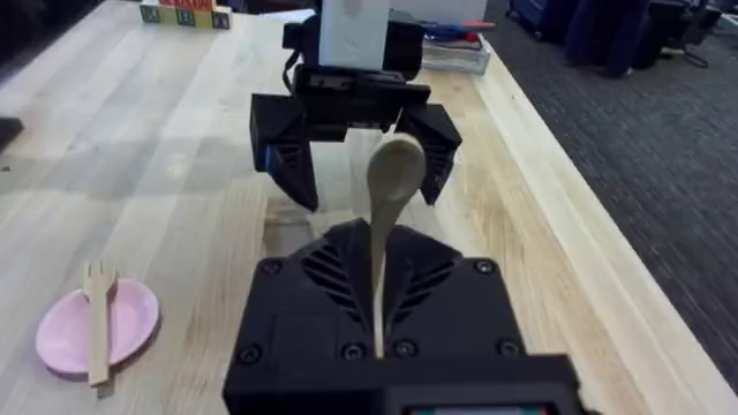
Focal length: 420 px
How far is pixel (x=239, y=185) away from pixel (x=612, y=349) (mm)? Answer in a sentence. The real-world distance between pixel (x=239, y=185) and pixel (x=612, y=349) is approximately 403mm.
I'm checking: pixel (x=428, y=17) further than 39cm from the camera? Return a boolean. true
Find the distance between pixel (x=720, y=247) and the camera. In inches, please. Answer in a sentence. From the viewpoint of this photo, pixel (x=720, y=247) is 74.3in away.
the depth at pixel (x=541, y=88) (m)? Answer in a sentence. In camera coordinates, pixel (x=541, y=88) has a depth of 2.930m.
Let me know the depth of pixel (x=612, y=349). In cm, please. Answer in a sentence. Pixel (x=612, y=349) is at a depth of 37.2cm.
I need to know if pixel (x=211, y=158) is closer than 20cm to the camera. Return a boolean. false
